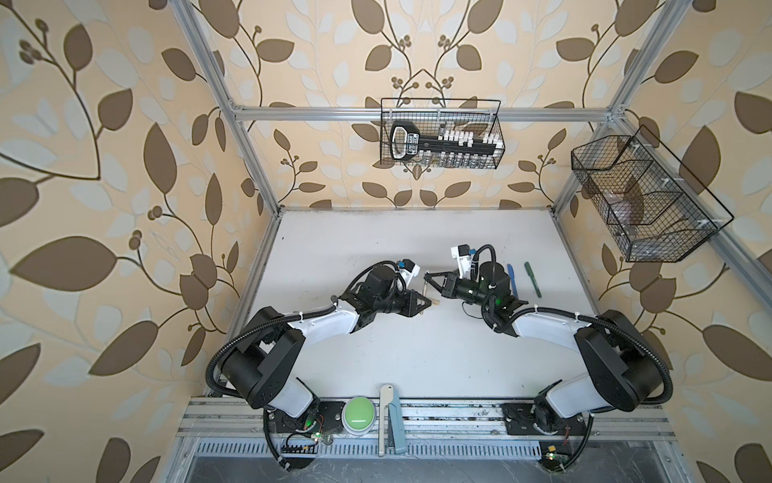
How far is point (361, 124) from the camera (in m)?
0.976
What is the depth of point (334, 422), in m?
0.739
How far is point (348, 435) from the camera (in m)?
0.726
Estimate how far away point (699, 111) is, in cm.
67.9
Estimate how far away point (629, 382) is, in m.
0.435
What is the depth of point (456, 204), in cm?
122.9
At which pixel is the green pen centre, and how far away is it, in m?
(527, 265), 1.046 m
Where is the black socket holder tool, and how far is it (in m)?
(405, 142), 0.850 m
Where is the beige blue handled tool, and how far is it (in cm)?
(389, 399), 75.0 cm
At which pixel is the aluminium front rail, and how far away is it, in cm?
(428, 418), 76.0 cm
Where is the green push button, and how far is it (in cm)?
(358, 414), 73.8 cm
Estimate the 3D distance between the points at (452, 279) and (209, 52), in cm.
89.9
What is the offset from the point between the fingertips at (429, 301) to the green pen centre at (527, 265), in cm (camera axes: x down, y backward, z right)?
-8.4, -20.9, 36.9
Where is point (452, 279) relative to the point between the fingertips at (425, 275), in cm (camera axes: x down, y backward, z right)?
0.0, 9.1, 6.1
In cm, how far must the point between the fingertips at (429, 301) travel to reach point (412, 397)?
25.4
